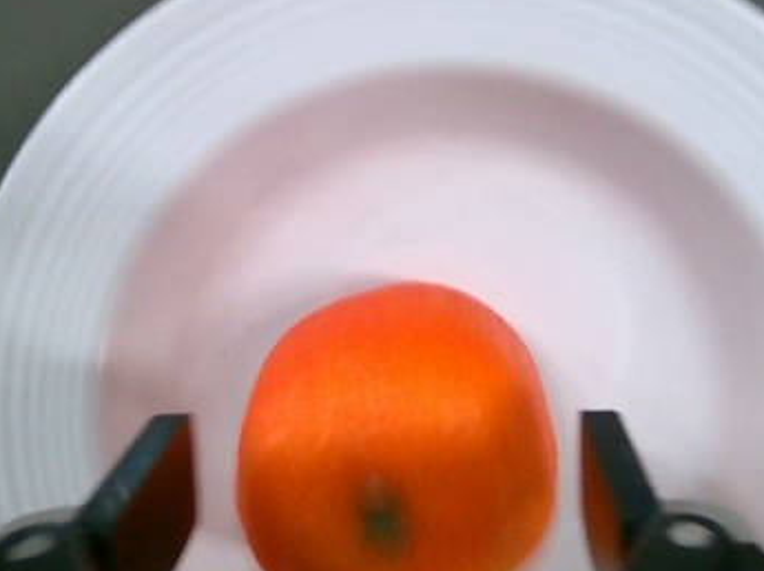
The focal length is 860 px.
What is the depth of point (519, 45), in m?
0.184
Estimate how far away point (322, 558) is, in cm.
14.8
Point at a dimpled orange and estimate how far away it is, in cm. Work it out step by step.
Location: (397, 457)
Opposite edges: (240, 516), (548, 413)
Apparent size = √((548 - 240)² + (516 - 413)²) = 325 px
Actual size ≈ 6.1 cm
Depth = focal length × actual size / apparent size = 860 × 6.1 / 325 = 16.1 cm
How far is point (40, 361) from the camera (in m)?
0.191
